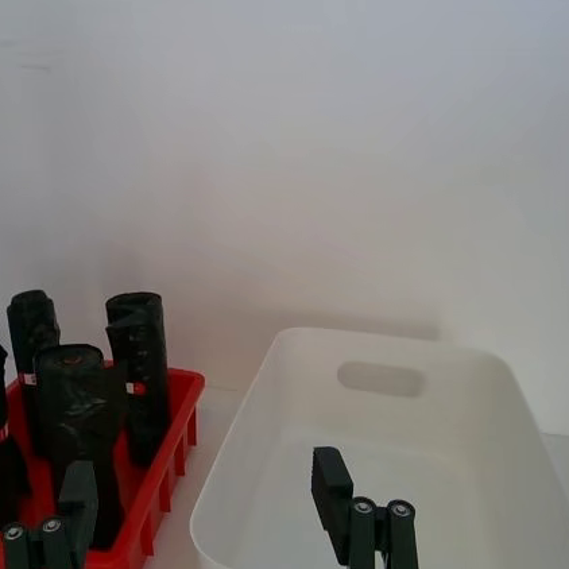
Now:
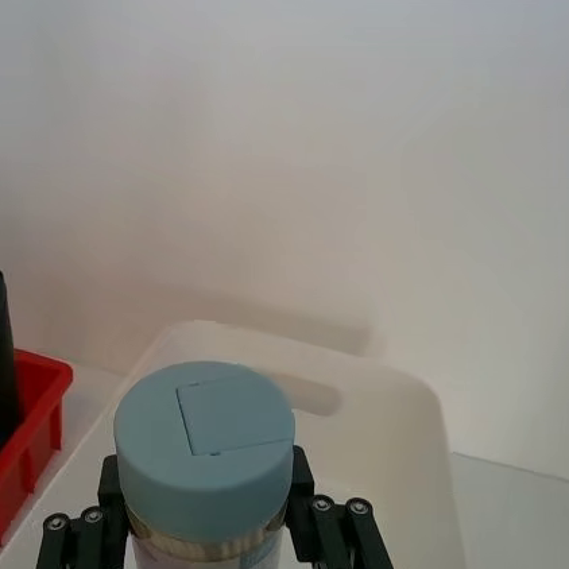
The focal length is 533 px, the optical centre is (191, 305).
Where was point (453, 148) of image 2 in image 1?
[488, 175]
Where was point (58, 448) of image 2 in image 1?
[194, 444]
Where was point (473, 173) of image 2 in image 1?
[507, 191]
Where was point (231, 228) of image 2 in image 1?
[317, 256]
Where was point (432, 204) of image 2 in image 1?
[477, 219]
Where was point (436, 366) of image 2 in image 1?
[500, 353]
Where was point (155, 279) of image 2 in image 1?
[256, 306]
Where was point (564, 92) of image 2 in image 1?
[566, 124]
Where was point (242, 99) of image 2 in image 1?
[319, 157]
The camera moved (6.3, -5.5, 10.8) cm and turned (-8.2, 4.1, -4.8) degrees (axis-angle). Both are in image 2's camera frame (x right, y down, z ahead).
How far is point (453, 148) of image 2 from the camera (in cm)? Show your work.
In image 1: (488, 175)
Lens distortion: small
Corrected for the turn = (488, 175) rotated by (8.2, -4.1, 4.8) degrees = (464, 122)
Parallax in y = 122 - 148 = -26 px
Pixels from centre = 122 - 305 = -183 px
Depth = (focal length * move down - pixels from centre * move ahead) / parallax = (533 * (-5.5) - (-183) * 10.8) / (-26) = (-2931.5 - (-1976.4)) / (-26) = -955.1 / (-26) = 36.7 cm
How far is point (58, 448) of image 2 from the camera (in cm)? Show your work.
In image 1: (194, 444)
Lens distortion: small
Corrected for the turn = (194, 444) rotated by (8.2, -4.1, 4.8) degrees = (148, 363)
Parallax in x = 148 - 58 = 90 px
Pixels from centre = 148 - 191 = -43 px
Depth = (focal length * move right - pixels from centre * move ahead) / parallax = (533 * 6.3 - (-43) * 10.8) / 90 = (3357.9 - (-464.4)) / 90 = 3822.3 / 90 = 42.5 cm
